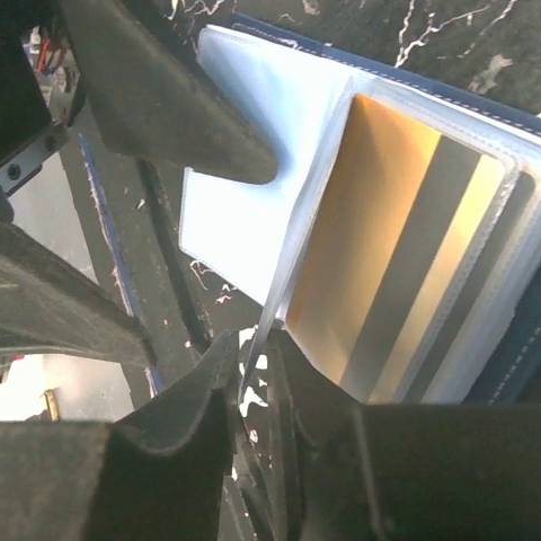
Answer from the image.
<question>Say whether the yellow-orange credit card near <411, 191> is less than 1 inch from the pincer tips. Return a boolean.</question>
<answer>False</answer>
